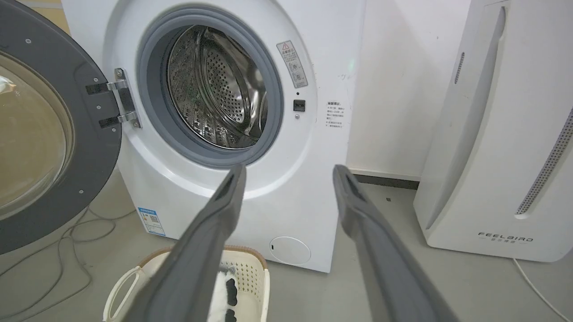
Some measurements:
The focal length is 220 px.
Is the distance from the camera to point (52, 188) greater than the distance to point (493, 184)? No
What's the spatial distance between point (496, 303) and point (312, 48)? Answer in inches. 30.1
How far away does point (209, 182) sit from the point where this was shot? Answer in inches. 22.2
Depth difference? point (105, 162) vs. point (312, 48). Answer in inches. 5.5
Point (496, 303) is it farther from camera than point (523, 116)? Yes
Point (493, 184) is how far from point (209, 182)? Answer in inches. 28.0
